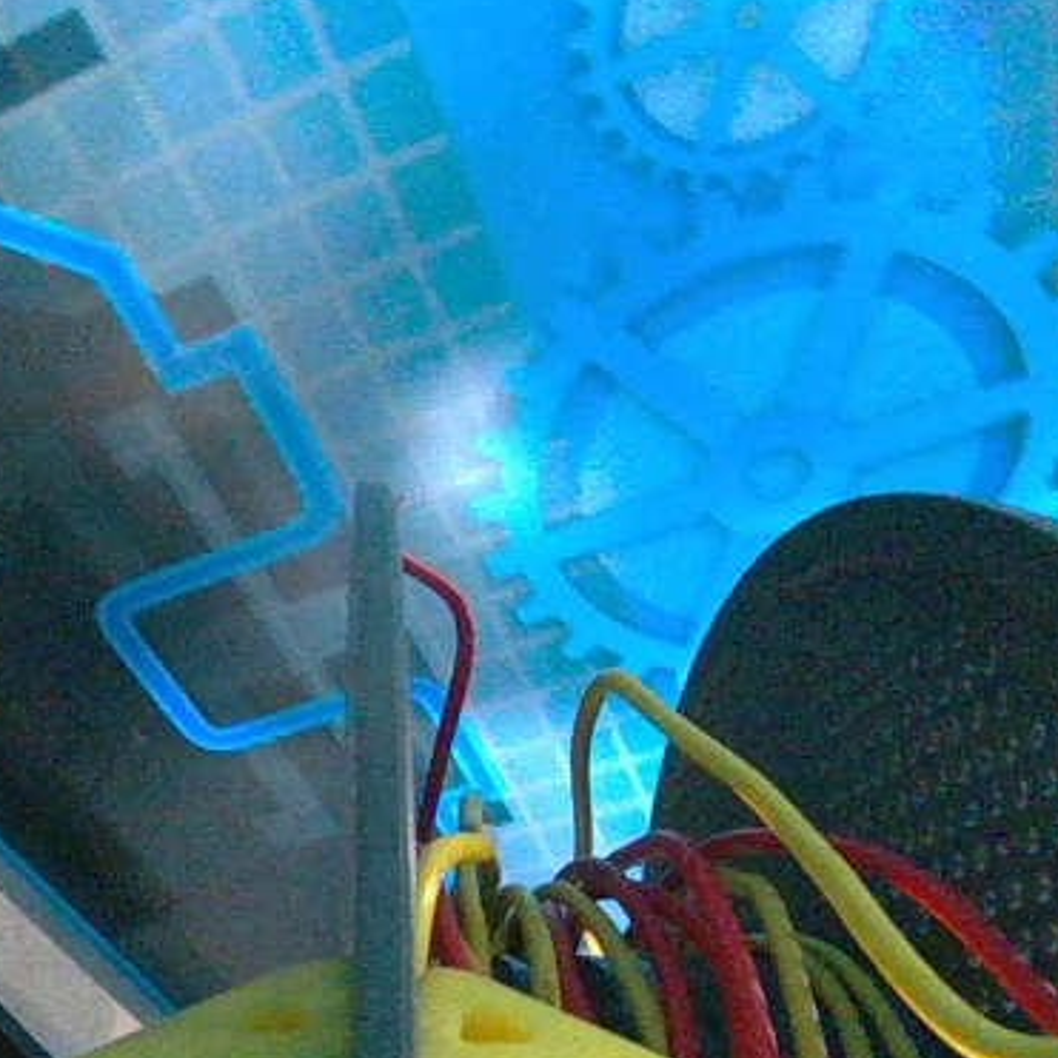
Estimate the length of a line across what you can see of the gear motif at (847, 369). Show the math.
Real size ≈ 25.4 cm
Edges: (496, 520), (1041, 286)
Size in the image = √((1041 − 496)² + (520 − 286)²) = 593 px
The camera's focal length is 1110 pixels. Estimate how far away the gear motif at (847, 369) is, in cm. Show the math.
Distance from the camera = focal length × real size ÷ size in the image = 1110 × 25.4 ÷ 593 = 47.5 cm
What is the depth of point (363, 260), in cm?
45.9
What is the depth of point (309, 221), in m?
0.45
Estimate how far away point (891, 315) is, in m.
0.47
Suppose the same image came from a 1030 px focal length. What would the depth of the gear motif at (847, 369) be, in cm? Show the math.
Distance from the camera = focal length × real size ÷ size in the image = 1030 × 25.4 ÷ 593 = 44.1 cm
